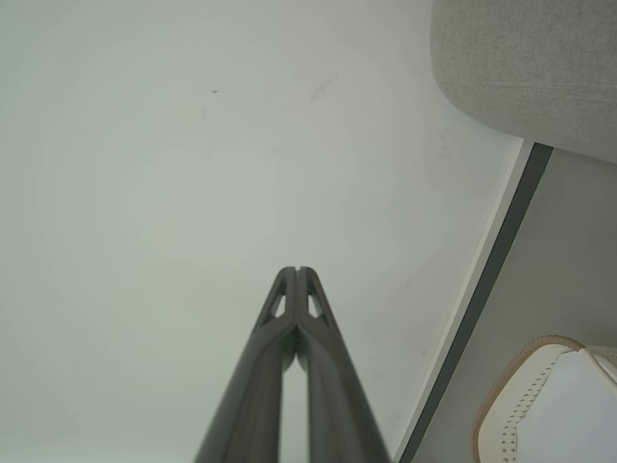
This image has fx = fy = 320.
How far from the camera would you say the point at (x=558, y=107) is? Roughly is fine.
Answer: 220 millimetres
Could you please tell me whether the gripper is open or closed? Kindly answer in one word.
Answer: Closed
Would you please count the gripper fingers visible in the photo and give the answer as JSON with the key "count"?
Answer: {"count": 2}
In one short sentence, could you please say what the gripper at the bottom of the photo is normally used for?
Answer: It is normally used for grasping and holding objects.
